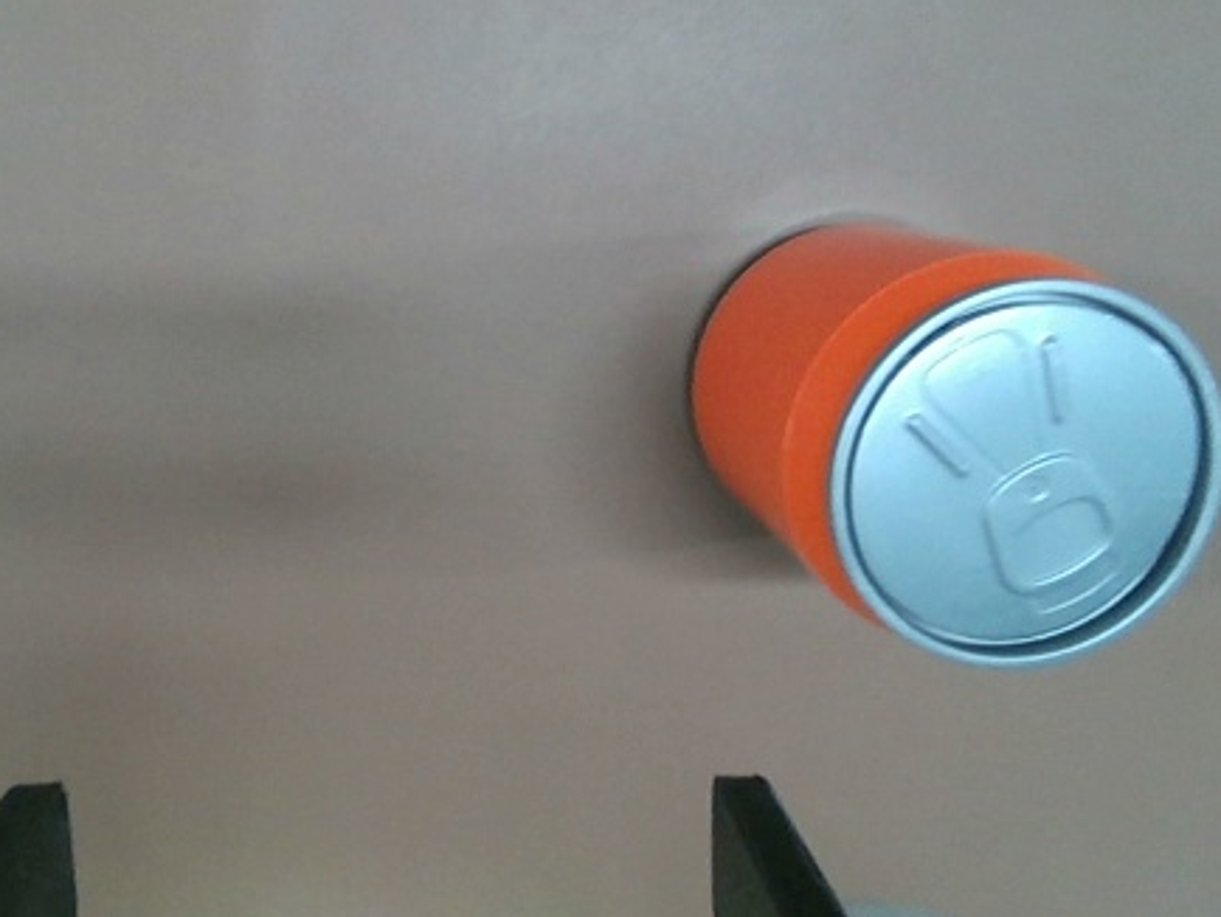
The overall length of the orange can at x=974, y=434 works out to 25 cm.
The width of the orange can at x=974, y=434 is 16 cm.
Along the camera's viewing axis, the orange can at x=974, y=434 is 43 cm out.
